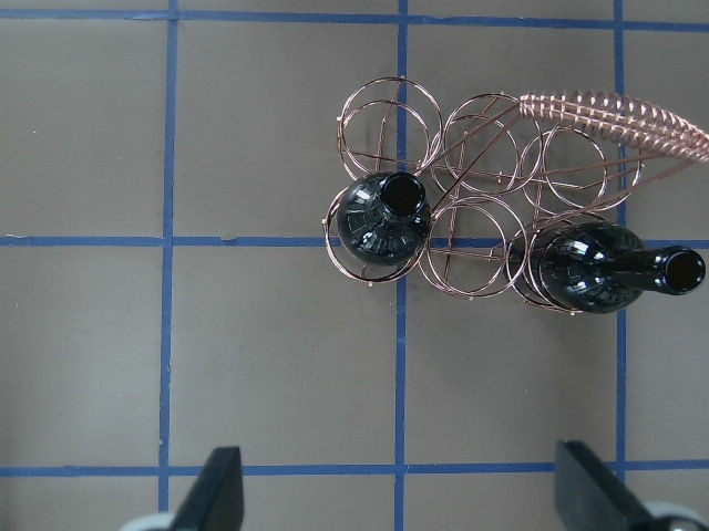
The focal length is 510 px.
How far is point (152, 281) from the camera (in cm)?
53.0
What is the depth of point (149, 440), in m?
0.53
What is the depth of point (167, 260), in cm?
53.1
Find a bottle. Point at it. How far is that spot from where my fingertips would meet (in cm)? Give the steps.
Where the fingertips would meet: pixel (395, 454), depth ≈ 16.0 cm
Bottle: pixel (384, 210), depth ≈ 28.9 cm
Forward = object depth - fingertip depth = 28.9 - 16.0 = 12.9 cm
Right of the fingertips ≈ 0.3 cm
Down from the fingertips ≈ -8.9 cm
Distance = √(forward² + right² + down²) = √(12.9² + 0.3² + (-8.9)²) = 15.7 cm
